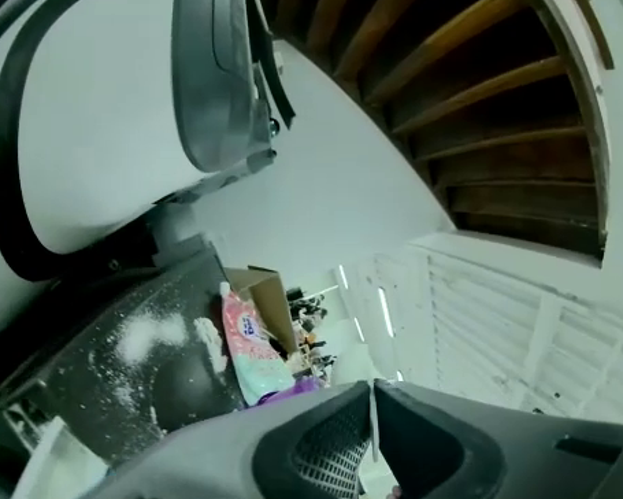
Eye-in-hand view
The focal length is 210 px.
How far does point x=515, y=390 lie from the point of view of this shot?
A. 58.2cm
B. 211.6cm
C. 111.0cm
C
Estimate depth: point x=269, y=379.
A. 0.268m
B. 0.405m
B
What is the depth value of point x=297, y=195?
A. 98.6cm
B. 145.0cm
B
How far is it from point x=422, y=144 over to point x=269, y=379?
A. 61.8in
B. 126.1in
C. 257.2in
A
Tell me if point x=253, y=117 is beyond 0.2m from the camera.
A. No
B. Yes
B
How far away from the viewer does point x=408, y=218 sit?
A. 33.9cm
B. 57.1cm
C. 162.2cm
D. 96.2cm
C
